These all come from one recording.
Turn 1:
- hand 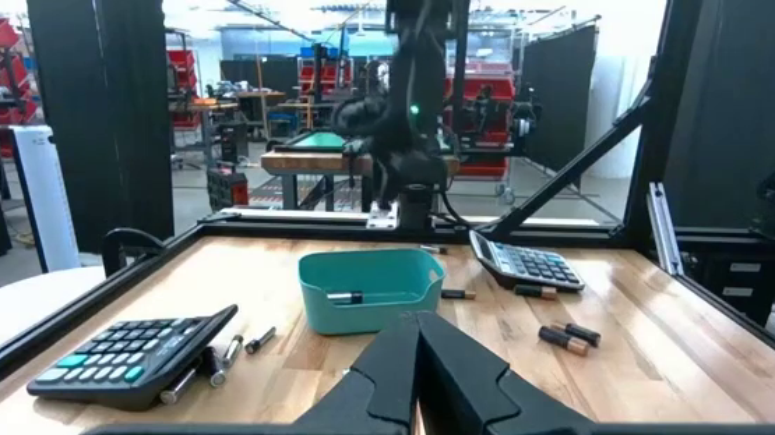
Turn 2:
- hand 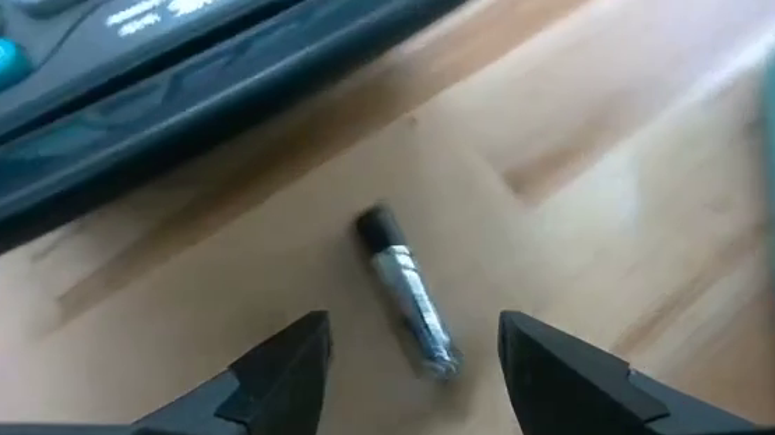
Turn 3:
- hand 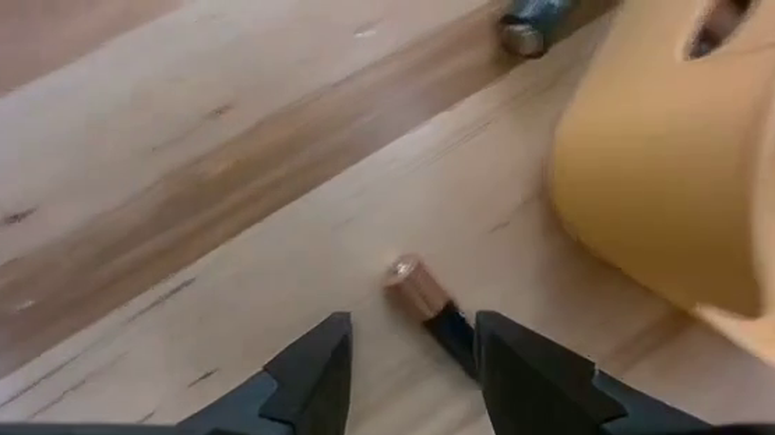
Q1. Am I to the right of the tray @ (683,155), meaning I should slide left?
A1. No

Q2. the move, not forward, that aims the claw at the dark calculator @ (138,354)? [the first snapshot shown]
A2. Left by 8.5 in, then down by 6.1 in

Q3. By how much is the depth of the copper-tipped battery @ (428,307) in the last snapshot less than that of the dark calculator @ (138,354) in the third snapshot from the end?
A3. 10.8 in

